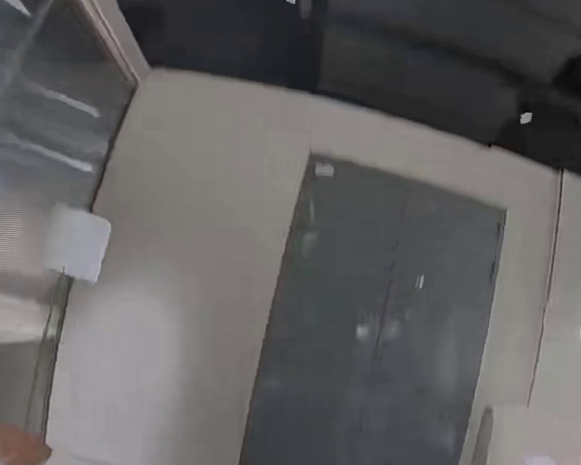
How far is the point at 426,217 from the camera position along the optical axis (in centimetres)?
281.9

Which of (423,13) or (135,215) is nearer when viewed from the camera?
(423,13)

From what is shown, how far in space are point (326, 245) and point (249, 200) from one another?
0.59 meters

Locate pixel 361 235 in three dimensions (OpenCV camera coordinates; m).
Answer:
(0.460, 0.015, 2.789)

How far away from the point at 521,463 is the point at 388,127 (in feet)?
8.03

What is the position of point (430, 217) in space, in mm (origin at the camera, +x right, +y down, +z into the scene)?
(942, -122, 2819)

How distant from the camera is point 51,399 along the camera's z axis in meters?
2.49

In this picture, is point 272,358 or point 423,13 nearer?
point 423,13

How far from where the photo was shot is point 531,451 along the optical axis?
2175 millimetres

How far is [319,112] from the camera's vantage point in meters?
3.01

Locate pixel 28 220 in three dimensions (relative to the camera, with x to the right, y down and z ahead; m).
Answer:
(-1.471, -0.135, 2.167)

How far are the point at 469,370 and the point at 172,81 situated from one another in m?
2.96

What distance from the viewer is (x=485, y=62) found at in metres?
2.17

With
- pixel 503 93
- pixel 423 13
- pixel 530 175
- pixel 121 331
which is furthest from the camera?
pixel 530 175

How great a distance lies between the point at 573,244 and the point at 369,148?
1.69 meters

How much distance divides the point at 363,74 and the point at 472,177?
1053 mm

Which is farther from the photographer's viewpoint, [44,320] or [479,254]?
[479,254]

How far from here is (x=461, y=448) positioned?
2434mm

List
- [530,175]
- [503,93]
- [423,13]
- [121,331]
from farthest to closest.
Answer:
[530,175] > [121,331] > [503,93] > [423,13]

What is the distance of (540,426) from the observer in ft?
7.45

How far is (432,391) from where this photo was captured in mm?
2535

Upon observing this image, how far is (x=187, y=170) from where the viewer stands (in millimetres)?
2901

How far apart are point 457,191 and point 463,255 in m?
0.46
